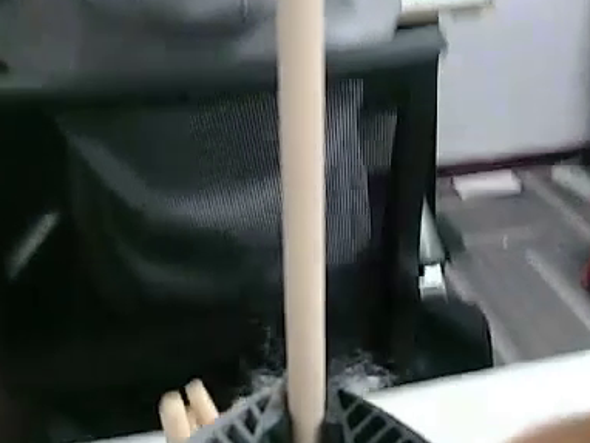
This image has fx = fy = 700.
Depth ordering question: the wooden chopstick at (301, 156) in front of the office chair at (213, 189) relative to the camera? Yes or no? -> Yes
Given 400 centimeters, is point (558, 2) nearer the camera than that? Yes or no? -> Yes
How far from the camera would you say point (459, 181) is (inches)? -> It's roughly 87.7 inches from the lens.
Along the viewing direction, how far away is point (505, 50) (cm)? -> Somewhere near 211.2 centimeters.
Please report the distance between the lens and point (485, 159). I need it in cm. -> 227.0 centimeters, roughly.
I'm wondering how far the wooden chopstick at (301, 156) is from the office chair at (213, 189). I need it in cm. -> Best guess: 57.1 centimeters.
